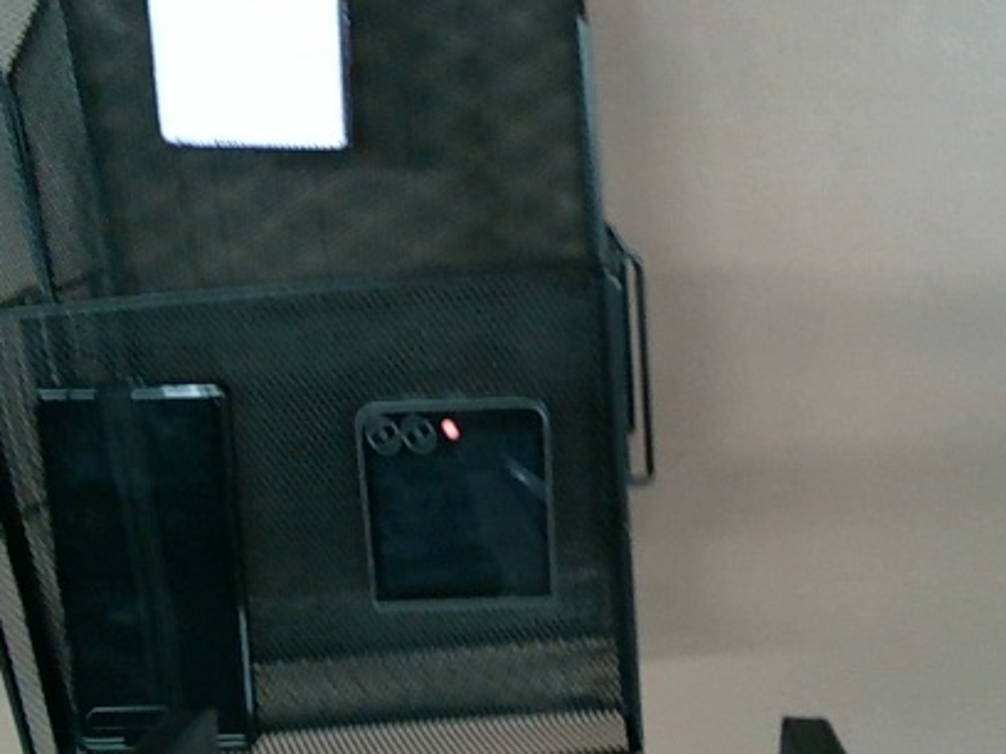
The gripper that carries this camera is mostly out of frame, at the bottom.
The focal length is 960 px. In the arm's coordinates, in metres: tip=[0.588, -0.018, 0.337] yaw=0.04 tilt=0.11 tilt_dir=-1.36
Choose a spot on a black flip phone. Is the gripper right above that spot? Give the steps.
Black flip phone: at (139, 481)
Going straight down, the gripper lands at: (525, 435)
Offset right in the picture ≈ -0.147 m
Offset up in the picture ≈ -0.016 m
Picture right, in the arm's axes = (cos(yaw), sin(yaw)) = (cos(0.04), sin(0.04)) = (0.999, 0.040)
Picture up, in the arm's axes = (-sin(yaw), cos(yaw)) = (-0.040, 0.999)
Move = offset right × picture right + offset up × picture up = -0.147 × (0.999, 0.040) + (-0.016) × (-0.040, 0.999) = (-0.146, -0.022) m
Goal = tip + move = (0.588, -0.018) + (-0.146, -0.022) = (0.442, -0.040) m
Length of the move = √((-0.146)² + (-0.022)²) = 0.148 m
Lined up (within 0.02 m)? 0.148 ≥ 0.02, so no
